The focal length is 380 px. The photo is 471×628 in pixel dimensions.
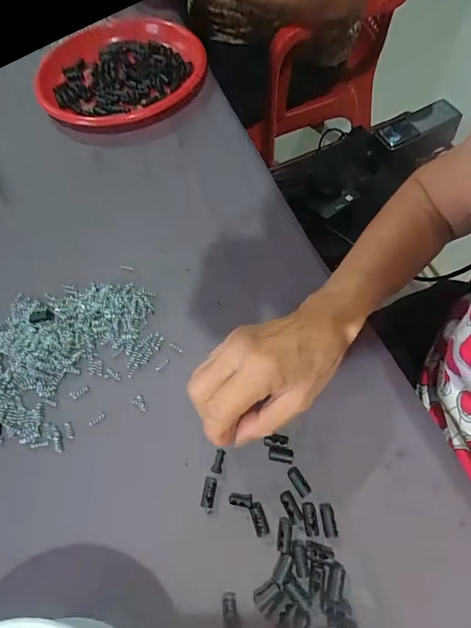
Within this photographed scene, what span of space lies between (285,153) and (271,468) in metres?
0.726

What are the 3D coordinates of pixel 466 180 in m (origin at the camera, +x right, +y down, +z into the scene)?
(0.191, -0.111, 0.313)

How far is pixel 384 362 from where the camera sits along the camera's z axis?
0.328 metres

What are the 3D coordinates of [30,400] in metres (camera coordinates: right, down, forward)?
(-0.176, 0.075, 0.324)

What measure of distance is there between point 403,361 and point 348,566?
9.03 inches

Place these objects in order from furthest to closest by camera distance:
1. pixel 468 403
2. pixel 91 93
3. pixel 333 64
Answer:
pixel 333 64 > pixel 91 93 > pixel 468 403

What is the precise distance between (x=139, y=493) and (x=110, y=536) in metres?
0.034

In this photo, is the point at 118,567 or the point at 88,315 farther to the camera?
the point at 88,315

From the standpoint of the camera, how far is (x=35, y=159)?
508 millimetres

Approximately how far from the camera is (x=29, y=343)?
340mm

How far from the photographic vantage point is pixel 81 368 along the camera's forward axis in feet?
1.099

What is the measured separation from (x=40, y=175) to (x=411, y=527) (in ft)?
1.854

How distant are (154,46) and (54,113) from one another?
17.2 centimetres

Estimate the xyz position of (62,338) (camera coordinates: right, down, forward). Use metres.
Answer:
(-0.158, 0.022, 0.345)

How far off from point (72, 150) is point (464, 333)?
480 millimetres

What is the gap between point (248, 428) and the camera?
25.8cm

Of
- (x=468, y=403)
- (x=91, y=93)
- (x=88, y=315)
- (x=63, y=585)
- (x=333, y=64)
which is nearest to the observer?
(x=63, y=585)

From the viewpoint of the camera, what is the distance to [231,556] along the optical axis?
269 mm

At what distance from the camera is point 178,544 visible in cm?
27.3

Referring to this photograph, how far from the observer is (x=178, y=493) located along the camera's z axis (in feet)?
0.944

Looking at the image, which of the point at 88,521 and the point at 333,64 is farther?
the point at 333,64

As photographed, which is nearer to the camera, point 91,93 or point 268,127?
point 91,93

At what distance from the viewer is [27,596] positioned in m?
0.257
